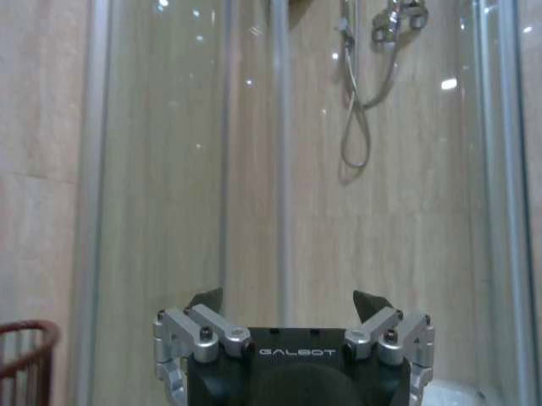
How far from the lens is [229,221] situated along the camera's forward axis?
1030mm

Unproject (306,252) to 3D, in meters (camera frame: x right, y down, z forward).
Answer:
(0.141, 0.157, 1.251)

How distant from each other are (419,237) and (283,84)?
0.826 meters

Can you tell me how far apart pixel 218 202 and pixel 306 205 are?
45.1 centimetres

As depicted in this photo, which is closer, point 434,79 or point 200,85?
point 200,85

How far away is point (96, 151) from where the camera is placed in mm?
630

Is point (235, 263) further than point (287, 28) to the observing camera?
No

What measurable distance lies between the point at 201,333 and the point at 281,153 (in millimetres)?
1239

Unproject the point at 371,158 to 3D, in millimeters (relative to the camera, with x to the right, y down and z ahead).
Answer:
(400, -150, 1156)

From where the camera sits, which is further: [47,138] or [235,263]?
[235,263]

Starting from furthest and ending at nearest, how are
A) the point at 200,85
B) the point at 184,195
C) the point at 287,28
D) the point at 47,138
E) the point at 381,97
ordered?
the point at 287,28 > the point at 381,97 > the point at 200,85 > the point at 184,195 > the point at 47,138

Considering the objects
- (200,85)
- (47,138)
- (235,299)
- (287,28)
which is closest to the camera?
(47,138)

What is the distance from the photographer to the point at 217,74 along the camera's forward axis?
103.1 cm

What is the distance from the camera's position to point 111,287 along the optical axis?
62.0cm

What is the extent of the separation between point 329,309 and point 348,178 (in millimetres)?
434

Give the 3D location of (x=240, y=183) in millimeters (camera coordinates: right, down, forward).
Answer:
(-139, -67, 1099)

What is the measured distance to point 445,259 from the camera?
3.328ft

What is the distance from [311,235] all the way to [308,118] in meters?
0.415

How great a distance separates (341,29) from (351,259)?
755mm

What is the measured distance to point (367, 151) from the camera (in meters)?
1.165

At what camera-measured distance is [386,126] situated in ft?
3.727

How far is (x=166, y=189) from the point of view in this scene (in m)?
0.801

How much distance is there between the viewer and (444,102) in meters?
1.054
